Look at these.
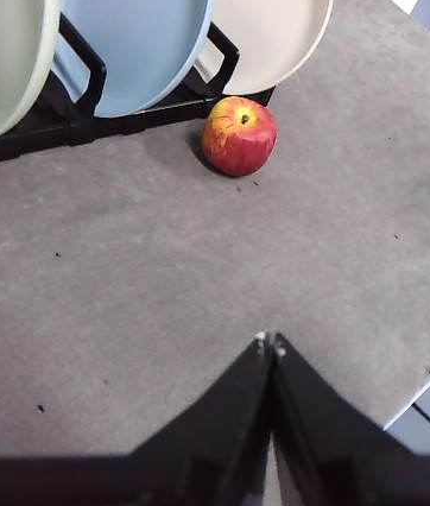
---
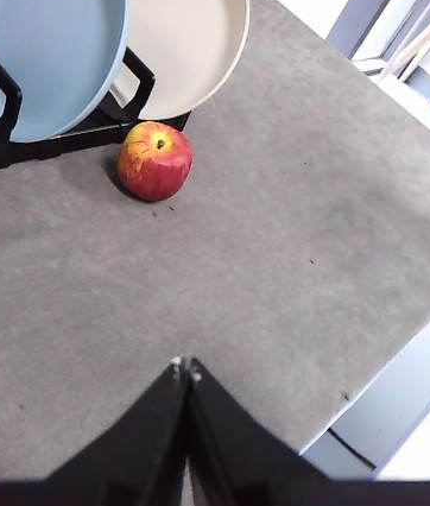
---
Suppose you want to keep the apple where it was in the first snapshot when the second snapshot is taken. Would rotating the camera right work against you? yes
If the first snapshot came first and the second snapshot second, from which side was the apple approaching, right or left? right
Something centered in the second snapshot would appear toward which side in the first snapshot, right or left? right
